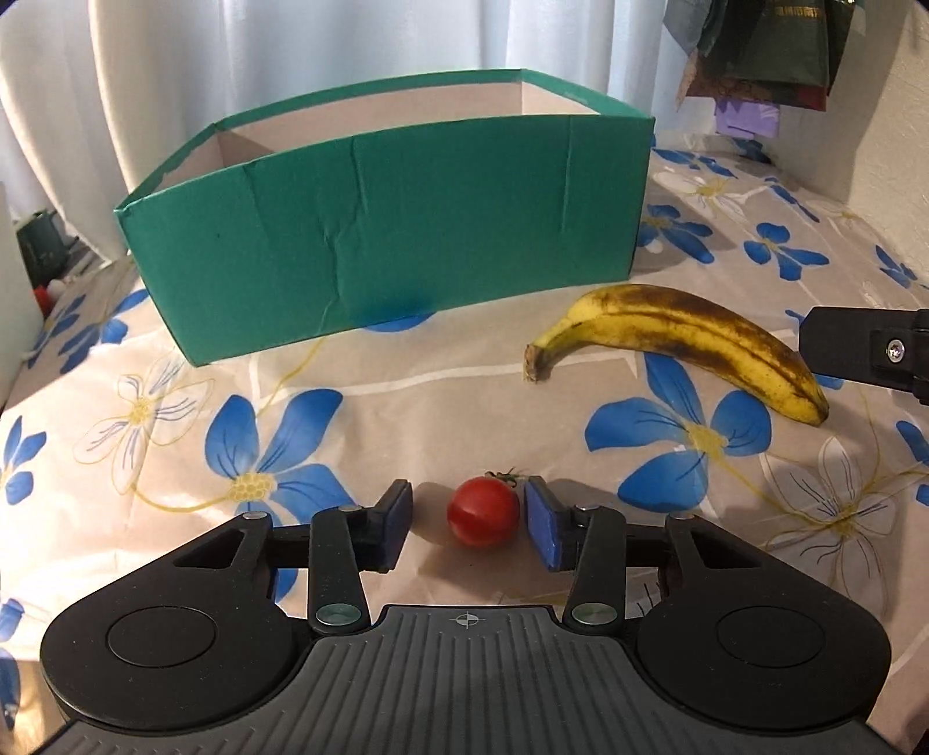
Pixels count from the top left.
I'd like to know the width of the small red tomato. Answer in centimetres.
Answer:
About 2.5 centimeters.
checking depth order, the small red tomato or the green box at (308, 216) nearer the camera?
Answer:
The small red tomato.
